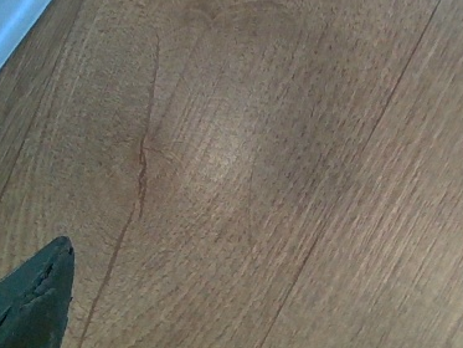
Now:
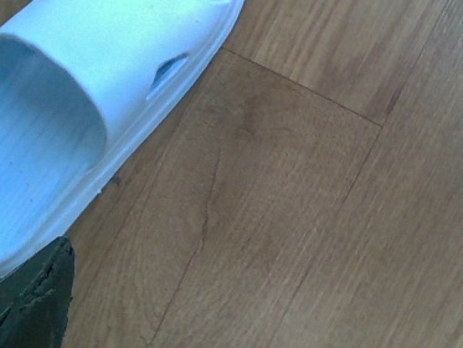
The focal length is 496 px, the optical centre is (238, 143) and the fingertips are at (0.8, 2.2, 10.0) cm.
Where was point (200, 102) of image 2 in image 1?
out of view
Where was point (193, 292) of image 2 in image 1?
[131, 282]
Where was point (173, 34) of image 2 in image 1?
out of view
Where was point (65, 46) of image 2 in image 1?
out of view
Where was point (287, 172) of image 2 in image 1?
[277, 80]
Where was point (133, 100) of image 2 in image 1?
out of view
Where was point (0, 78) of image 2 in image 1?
out of view
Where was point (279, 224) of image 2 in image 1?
[267, 169]
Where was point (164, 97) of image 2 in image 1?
out of view
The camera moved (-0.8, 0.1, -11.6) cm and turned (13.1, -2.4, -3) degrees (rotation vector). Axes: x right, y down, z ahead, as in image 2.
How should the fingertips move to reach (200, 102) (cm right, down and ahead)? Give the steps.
Same point in image 1: out of view, so can't triangulate
Estimated depth ≈ 28.5 cm
Right of the camera = (x − centre x) × depth / focal length = (200 − 238) × 28.5 / 496 = -2.2 cm
Down from the camera = (y − centre y) × depth / focal length = (102 − 143) × 28.5 / 496 = -2.4 cm
From the fingertips = (right, down, depth) − fingertips = (-2.2, -2.4, 28.5) − (0.8, 2.2, 10.0) = (-3.0, -4.6, 18.5) cm
Would closing now pinch that exact spot? no
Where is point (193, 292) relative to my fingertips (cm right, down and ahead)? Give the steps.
Same point in image 1: (131, 282)
Lens distortion: small
Without the rotation = (131, 282) rotated by (-13.1, 2.4, 3) degrees = (133, 407)
Disparity in y = 407 − 292 = 115 px
Pixels from centre = 407 − 143 = 264 px
Depth = (focal length × move down − pixels from centre × move ahead) / disparity = (496 × 0.1 − 264 × (-11.6)) / 115 = (49.6 − (-3062.4)) / 115 = 3112 / 115 = 27.1 cm
Right of the camera = (x − centre x) × depth / focal length = (193 − 238) × 27.1 / 496 = -2.5 cm
Down from the camera = (y − centre y) × depth / focal length = (292 − 143) × 27.1 / 496 = 8.1 cm
From the fingertips = (right, down, depth) − fingertips = (-2.5, 8.1, 27.1) − (0.8, 2.2, 10.0) = (-3.3, 5.9, 17.1) cm
Would closing now pinch that exact spot? no
